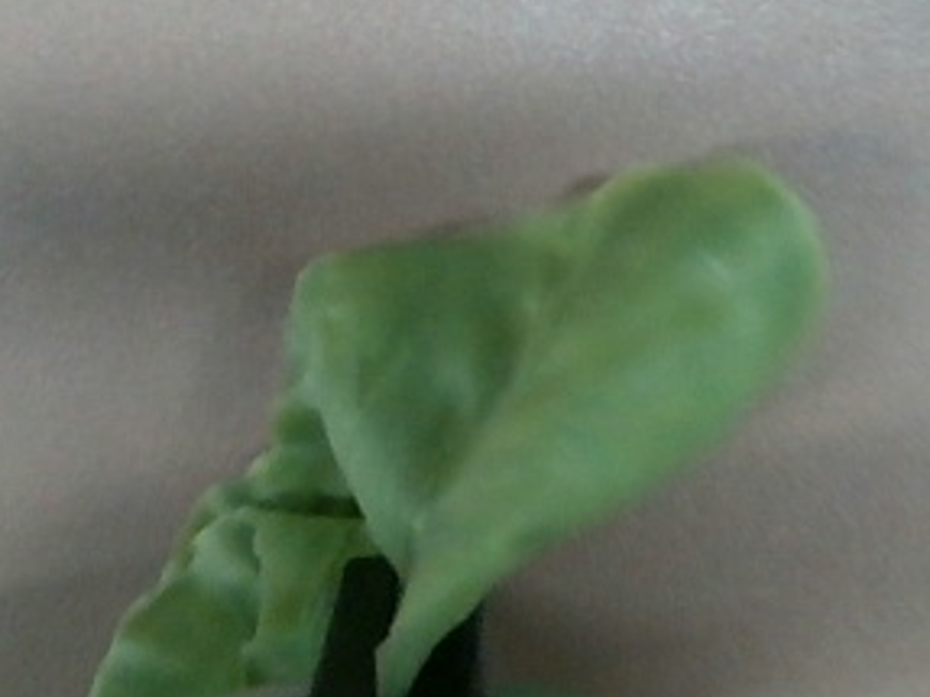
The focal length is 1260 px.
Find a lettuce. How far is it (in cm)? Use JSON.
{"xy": [500, 380], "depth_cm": 14.8}
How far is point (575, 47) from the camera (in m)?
0.160
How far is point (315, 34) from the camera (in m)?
0.160
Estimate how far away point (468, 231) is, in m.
0.158
